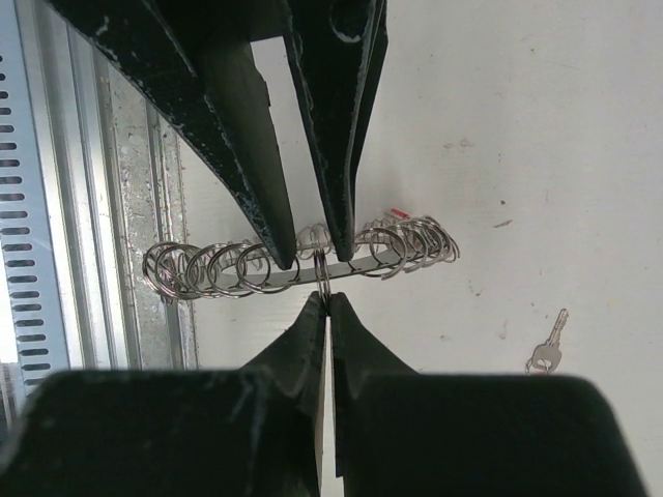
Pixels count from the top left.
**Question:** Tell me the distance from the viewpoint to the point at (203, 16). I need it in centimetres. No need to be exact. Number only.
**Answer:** 9

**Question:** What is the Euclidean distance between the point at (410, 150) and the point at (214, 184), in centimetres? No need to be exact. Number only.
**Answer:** 14

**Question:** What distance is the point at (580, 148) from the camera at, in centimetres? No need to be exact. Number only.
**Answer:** 30

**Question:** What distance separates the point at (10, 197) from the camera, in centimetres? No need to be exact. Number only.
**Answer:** 26

